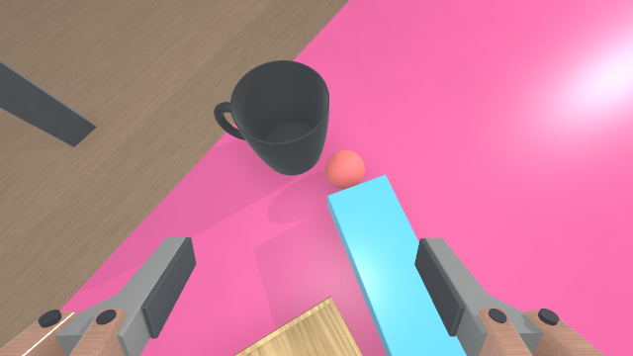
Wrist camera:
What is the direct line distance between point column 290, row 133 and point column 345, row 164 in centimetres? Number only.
10
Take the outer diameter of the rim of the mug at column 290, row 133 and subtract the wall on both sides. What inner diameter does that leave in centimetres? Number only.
9
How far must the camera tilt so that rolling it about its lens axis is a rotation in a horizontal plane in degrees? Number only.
21
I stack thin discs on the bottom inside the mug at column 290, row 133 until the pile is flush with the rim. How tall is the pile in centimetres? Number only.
9
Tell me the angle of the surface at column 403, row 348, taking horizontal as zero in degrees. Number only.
0
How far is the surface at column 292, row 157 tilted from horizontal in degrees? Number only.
87
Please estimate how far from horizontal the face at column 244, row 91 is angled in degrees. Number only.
89
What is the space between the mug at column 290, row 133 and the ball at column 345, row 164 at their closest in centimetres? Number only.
1
